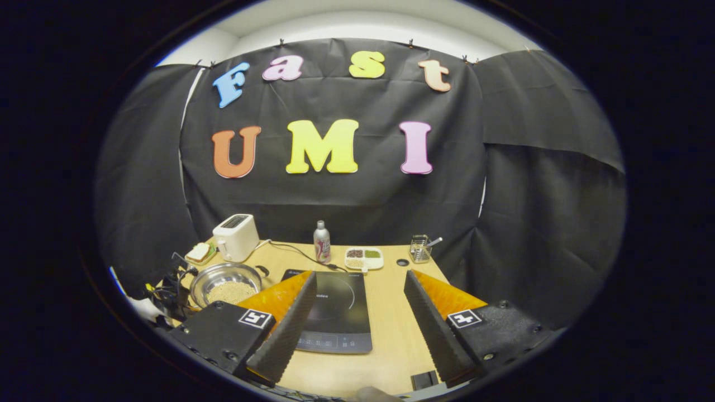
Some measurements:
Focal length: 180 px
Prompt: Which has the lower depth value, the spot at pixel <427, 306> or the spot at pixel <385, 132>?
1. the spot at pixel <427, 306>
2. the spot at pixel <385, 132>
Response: 1.

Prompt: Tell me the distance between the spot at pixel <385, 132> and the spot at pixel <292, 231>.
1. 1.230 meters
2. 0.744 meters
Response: 2.

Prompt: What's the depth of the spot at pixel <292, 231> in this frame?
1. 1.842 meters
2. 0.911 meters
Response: 2.

